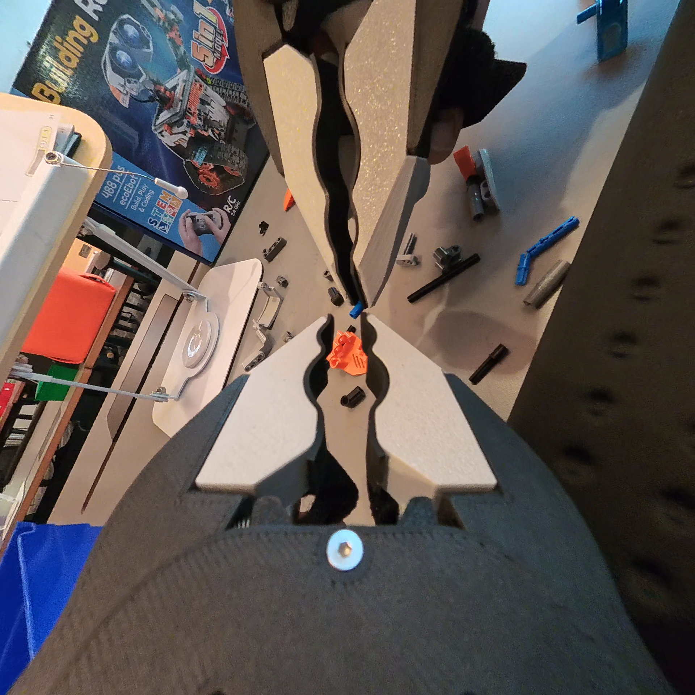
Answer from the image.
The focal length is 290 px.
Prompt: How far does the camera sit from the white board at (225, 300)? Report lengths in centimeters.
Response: I'd say 36.1 cm.

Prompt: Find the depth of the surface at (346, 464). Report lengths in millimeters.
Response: Somewhere near 183 mm.

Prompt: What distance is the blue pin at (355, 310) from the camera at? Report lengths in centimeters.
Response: The depth is 14.5 cm.

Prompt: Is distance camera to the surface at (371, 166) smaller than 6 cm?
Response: No.

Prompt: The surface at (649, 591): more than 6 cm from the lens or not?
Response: Yes.

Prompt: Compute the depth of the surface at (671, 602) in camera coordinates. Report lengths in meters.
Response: Its depth is about 0.079 m.

